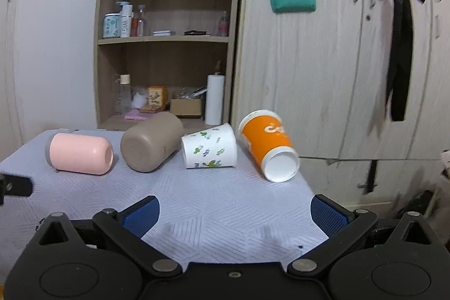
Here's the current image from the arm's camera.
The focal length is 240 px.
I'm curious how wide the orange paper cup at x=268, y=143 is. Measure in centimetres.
~7 centimetres
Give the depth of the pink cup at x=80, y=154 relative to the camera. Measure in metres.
~0.30 metres
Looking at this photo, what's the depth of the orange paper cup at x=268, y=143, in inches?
~15 inches
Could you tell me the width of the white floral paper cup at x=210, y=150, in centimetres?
~9 centimetres
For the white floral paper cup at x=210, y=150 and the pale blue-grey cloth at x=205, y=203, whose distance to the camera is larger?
the white floral paper cup
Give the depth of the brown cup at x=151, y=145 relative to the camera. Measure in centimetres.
~33 centimetres
